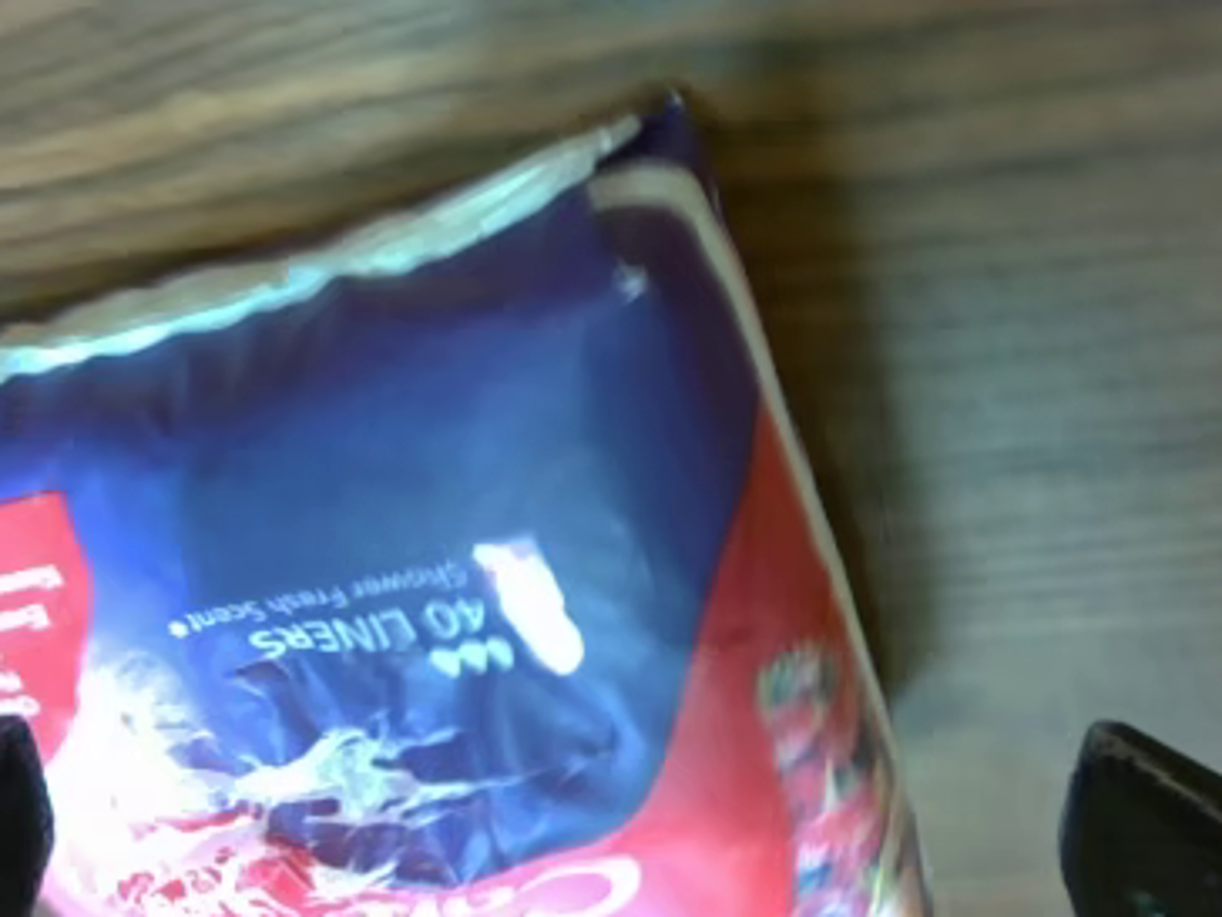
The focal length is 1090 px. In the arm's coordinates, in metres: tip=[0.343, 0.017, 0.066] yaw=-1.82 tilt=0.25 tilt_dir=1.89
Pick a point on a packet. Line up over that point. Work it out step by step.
Packet: at (344, 525)
Going straight down, the gripper lands at: (585, 641)
Offset right in the image: about -0.025 m
Offset up in the image: about 0.009 m
Image right, in the arm's axes = (cos(yaw), sin(yaw)) = (cos(-1.82), sin(-1.82)) = (-0.247, -0.969)
Image up, in the arm's axes = (-sin(yaw), cos(yaw)) = (0.969, -0.247)
Move = offset right * image right + offset up * image up = -0.025 * (-0.247, -0.969) + 0.009 * (0.969, -0.247) = (0.015, 0.022) m
Target = tip + move = (0.343, 0.017) + (0.015, 0.022) = (0.358, 0.039) m
Distance to move = sqrt(0.015^2 + 0.022^2) = 0.027 m
Lined up before the move (within 0.02 m)? 0.027 >= 0.02, so no
